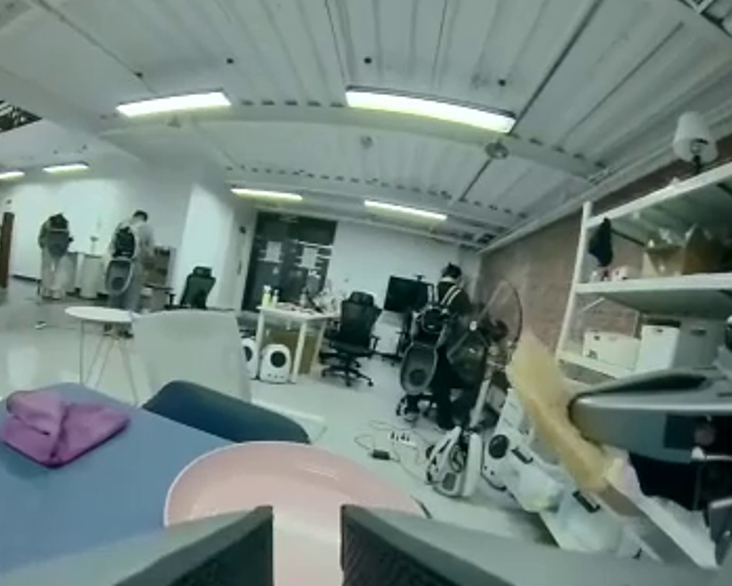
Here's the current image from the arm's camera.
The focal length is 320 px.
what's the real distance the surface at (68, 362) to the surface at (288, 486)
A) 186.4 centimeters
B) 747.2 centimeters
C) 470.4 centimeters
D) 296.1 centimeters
D
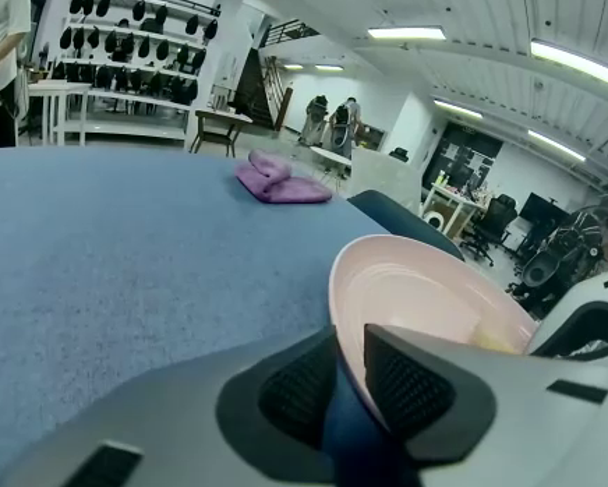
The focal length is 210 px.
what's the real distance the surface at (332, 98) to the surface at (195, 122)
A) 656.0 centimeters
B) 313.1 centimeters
B
